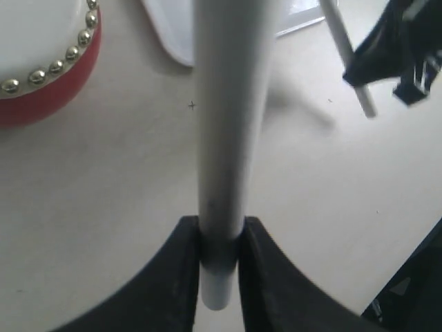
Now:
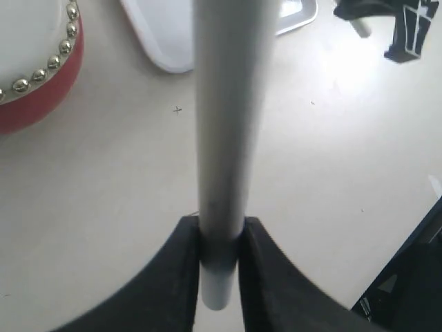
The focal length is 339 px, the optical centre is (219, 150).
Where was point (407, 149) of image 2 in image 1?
[425, 150]
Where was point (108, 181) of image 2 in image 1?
[121, 176]
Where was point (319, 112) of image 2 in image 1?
[336, 110]
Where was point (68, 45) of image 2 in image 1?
[86, 35]
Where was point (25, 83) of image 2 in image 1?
[42, 75]
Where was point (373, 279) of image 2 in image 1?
[386, 283]
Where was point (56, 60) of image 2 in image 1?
[75, 51]
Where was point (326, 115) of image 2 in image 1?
[343, 114]
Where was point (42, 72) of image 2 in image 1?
[59, 64]
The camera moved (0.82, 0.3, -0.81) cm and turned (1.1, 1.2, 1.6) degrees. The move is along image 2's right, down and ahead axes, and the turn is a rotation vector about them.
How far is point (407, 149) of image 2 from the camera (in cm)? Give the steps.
Same point in image 1: (425, 150)
Lens distortion: small
With the camera's turn undone = (425, 150) rotated by (-1.1, -1.2, -1.6) degrees = (415, 151)
Parallax in x = 415 - 407 = 8 px, too small to triangulate
Depth ≈ 52.1 cm
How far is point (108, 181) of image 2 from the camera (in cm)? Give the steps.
Same point in image 1: (121, 176)
Lens distortion: small
With the camera's turn undone = (121, 176) rotated by (-1.1, -1.2, -1.6) degrees = (114, 186)
Parallax in x = 114 - 108 = 6 px, too small to triangulate
Depth ≈ 30.5 cm
